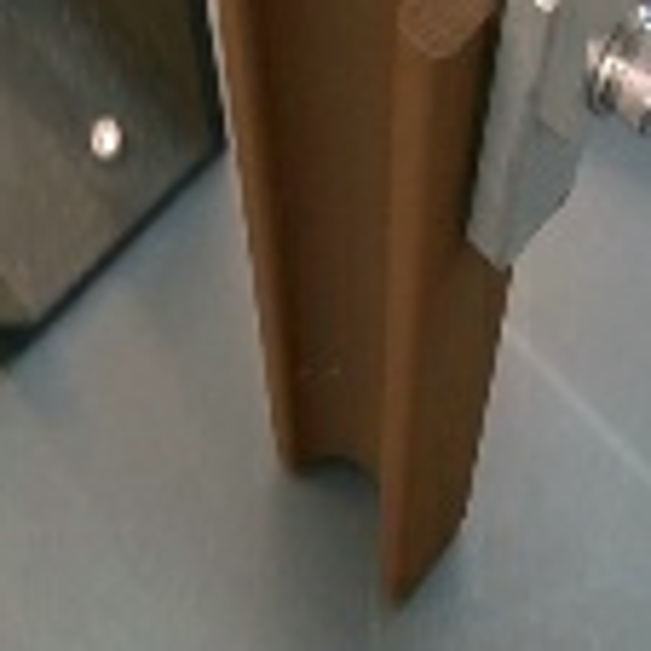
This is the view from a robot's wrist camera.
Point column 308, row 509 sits 251 millimetres from the camera.
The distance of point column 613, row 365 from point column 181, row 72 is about 148 millimetres.
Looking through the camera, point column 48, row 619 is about 242 millimetres away.
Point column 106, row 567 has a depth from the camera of 247 millimetres.
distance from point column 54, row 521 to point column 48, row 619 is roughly 20 millimetres
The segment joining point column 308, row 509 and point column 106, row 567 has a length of 56 millimetres.
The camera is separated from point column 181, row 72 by 283 millimetres.
